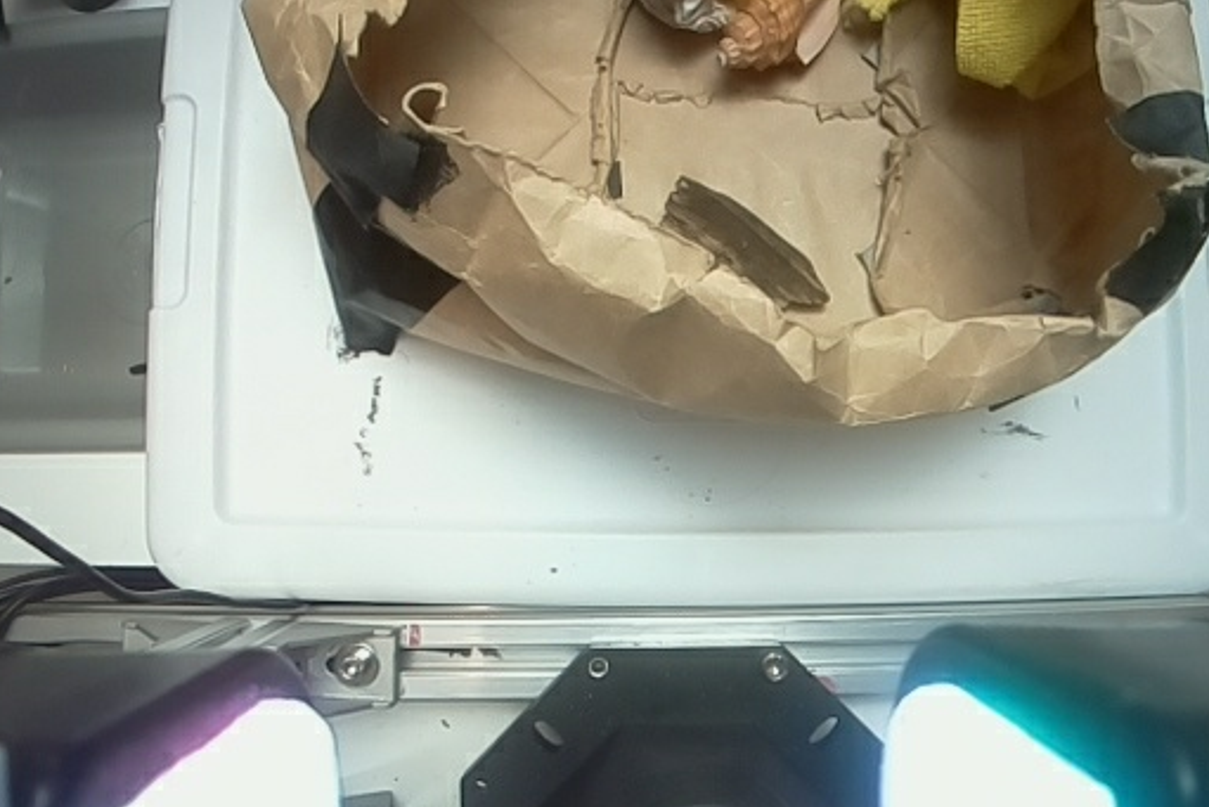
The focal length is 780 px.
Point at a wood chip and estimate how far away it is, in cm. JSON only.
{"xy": [744, 237], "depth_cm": 27.7}
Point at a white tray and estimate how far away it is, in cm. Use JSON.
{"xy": [687, 483], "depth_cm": 28.6}
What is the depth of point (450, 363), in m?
0.290
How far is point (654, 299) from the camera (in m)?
0.186
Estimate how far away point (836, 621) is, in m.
0.284
